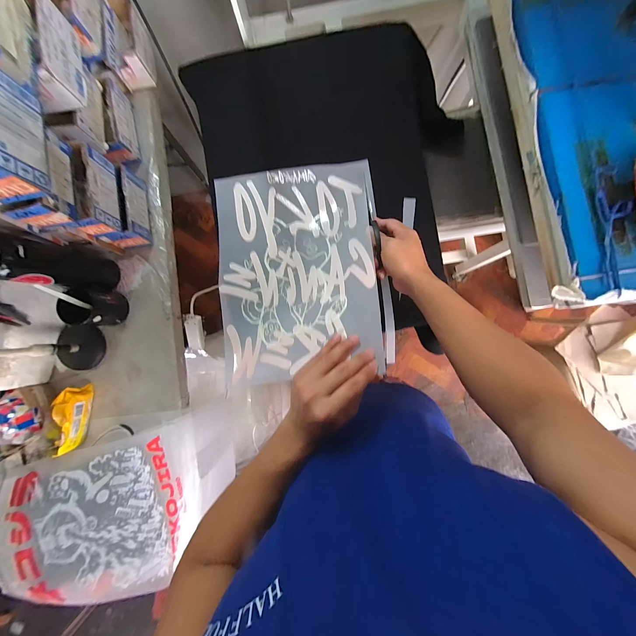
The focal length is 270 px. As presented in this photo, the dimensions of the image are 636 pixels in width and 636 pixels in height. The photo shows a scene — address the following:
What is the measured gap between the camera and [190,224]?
5.156ft

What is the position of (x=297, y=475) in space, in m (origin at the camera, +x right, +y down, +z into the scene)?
(-0.025, 0.192, 0.328)

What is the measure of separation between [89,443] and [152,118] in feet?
2.700

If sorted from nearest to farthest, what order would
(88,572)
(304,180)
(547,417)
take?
(547,417) < (304,180) < (88,572)

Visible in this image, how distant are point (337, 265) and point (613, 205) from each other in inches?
14.72

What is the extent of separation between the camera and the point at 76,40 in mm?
504

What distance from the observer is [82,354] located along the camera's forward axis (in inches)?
24.62

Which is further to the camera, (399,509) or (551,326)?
(551,326)

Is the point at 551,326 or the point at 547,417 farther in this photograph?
the point at 551,326

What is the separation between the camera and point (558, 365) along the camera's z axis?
90.9 centimetres

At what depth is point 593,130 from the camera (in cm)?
36.5

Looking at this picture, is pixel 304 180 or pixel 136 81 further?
pixel 136 81

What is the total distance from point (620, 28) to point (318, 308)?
1.842ft

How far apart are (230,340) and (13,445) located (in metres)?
0.543

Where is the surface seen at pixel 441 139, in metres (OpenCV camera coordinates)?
(0.271, -0.392, 0.588)

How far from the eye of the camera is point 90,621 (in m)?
1.401

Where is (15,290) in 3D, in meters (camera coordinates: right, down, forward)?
(-0.611, -0.056, 0.541)

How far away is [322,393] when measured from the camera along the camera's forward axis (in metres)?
0.300

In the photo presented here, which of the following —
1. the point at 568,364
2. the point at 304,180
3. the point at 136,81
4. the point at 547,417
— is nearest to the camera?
the point at 547,417

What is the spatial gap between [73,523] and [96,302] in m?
0.483

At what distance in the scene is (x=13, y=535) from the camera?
57.4 centimetres

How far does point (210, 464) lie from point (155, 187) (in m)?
0.707

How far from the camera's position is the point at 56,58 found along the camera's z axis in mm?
452
